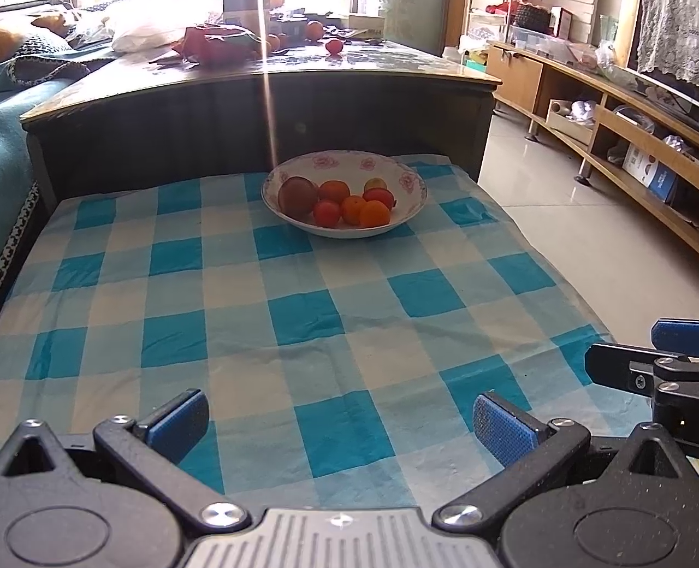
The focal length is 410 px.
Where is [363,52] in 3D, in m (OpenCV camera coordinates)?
(0.025, -0.377, 0.586)

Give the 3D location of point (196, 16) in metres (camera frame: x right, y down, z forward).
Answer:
(-0.376, -0.678, 0.807)

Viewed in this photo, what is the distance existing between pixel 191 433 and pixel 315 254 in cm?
28.3

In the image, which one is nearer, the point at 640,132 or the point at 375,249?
the point at 375,249

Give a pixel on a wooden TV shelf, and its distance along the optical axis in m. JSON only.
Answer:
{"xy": [665, 154], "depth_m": 0.847}

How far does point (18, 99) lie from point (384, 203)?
1.897ft

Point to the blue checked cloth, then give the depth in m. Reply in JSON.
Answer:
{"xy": [249, 314], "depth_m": 0.326}

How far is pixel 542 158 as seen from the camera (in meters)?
1.408

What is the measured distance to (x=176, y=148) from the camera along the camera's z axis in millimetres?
441

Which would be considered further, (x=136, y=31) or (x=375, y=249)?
(x=136, y=31)

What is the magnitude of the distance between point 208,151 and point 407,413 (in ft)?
1.242

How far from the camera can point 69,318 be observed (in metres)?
0.300

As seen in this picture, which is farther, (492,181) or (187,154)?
(492,181)

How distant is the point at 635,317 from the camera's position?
742 mm

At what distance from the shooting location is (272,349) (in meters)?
0.299

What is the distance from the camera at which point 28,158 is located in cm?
37.9

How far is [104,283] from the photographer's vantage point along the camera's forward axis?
33.9 centimetres

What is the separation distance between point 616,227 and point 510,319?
0.998 meters

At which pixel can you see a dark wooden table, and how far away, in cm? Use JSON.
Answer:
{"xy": [282, 79], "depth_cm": 41.8}

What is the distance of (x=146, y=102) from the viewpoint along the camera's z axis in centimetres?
38.8
